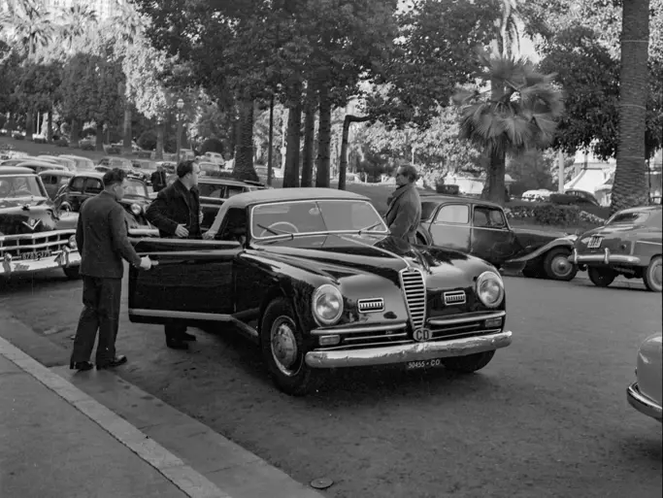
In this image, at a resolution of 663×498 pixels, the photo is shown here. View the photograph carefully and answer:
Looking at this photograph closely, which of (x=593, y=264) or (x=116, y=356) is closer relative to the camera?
(x=116, y=356)

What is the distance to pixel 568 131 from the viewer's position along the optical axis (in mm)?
33719

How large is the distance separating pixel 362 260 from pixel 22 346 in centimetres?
403

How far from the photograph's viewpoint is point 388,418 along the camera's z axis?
20.6 feet

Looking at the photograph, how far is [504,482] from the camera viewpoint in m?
5.00

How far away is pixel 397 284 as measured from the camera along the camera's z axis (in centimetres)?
660

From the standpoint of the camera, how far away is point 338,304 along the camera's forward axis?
6.39 m

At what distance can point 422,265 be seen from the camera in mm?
6836

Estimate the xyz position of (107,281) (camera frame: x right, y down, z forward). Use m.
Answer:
(-2.00, 0.29, 7.69)

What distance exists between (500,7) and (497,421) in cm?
2877

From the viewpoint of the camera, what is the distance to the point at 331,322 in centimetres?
638

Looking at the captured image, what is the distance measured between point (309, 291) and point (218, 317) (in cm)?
157

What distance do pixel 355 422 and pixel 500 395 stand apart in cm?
138

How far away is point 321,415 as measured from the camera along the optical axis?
6426mm

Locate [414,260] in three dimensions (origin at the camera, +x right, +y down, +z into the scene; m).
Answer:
(0.67, 0.09, 6.91)

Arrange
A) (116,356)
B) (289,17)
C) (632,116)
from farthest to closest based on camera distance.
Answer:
(289,17) > (632,116) > (116,356)

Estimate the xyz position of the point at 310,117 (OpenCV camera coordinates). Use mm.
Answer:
(-883, -5420, 35594)

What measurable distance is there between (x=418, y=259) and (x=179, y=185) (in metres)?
3.39

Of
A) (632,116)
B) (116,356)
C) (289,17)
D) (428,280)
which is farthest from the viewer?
(289,17)

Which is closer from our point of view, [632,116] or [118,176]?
[118,176]

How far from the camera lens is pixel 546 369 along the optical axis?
782 cm

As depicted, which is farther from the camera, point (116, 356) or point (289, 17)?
point (289, 17)

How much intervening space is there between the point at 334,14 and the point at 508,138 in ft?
23.3
